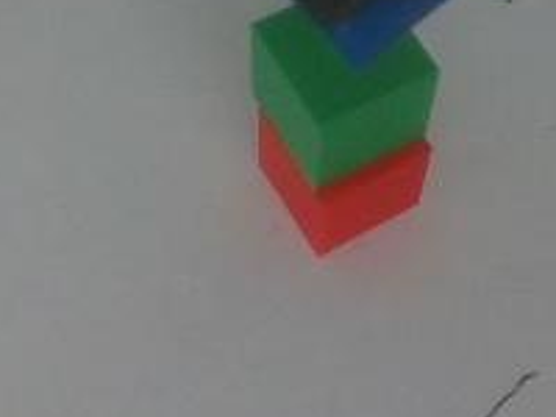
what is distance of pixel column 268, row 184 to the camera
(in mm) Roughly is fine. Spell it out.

five hundred forty millimetres

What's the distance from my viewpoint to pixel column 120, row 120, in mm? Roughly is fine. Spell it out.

five hundred sixty-four millimetres

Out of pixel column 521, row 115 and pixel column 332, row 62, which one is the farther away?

pixel column 521, row 115

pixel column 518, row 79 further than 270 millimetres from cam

yes

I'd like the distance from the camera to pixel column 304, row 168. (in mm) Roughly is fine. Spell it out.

four hundred sixty-four millimetres

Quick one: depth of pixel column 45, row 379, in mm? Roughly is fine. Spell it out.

five hundred five millimetres

